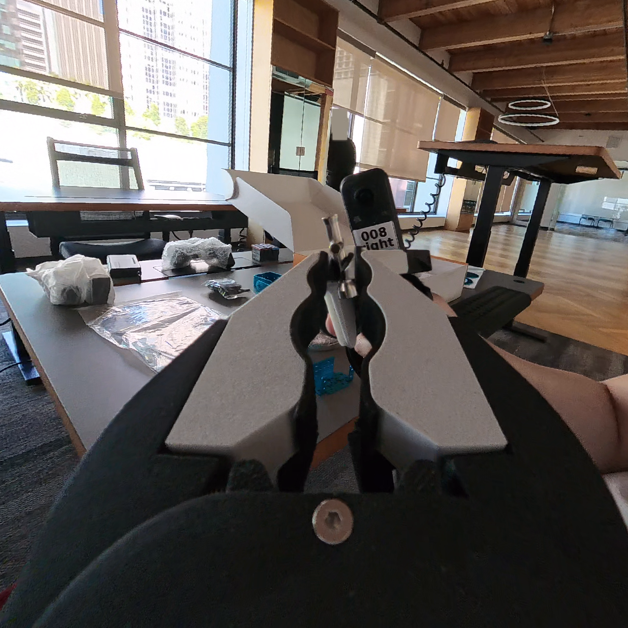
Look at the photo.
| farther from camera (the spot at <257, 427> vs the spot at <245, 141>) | the spot at <245, 141> |
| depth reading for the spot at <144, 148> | 3.46 metres |
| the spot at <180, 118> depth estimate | 3.58 metres |
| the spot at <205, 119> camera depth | 3.76 metres |
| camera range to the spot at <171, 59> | 3.31 metres |
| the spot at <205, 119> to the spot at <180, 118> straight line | 0.29 metres |
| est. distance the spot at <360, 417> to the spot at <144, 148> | 4.15 metres |
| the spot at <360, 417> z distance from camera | 0.08 metres |
